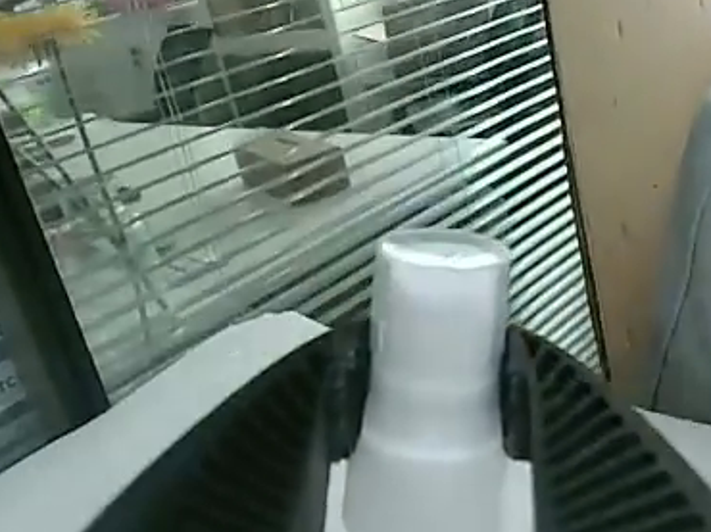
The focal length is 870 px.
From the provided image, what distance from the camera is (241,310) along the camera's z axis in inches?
33.93

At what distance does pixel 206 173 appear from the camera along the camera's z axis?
32.12 inches

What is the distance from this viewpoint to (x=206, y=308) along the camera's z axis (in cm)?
83.8

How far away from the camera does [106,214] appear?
2.495ft

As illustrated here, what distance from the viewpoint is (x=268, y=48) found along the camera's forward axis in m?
0.83

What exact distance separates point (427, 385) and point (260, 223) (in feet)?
2.43

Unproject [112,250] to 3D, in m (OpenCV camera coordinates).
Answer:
(-0.206, -0.014, 0.770)

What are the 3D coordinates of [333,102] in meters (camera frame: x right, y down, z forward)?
(-0.023, -0.167, 0.888)

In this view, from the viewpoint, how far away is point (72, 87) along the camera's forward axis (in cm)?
72.2

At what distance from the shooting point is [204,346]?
2.706 feet

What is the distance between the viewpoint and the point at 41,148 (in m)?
0.71

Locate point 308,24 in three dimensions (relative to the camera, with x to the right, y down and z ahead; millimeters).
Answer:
(-46, -238, 853)

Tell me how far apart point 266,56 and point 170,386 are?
0.32 m

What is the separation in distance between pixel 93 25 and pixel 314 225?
288mm

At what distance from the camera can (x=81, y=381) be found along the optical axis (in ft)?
2.47

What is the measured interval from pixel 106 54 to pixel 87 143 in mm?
75
